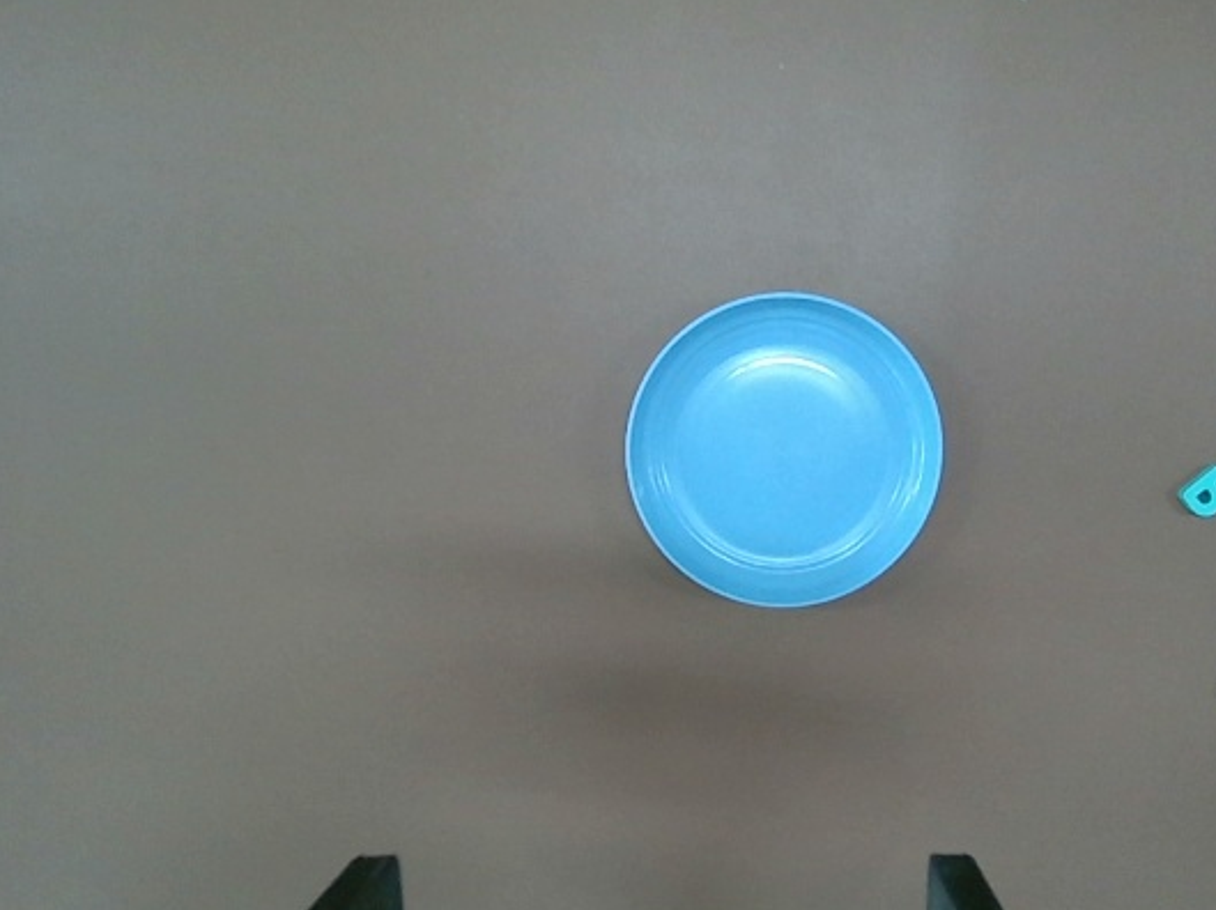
The blue plate at (787, 426) is approximately 19.6 cm in width.
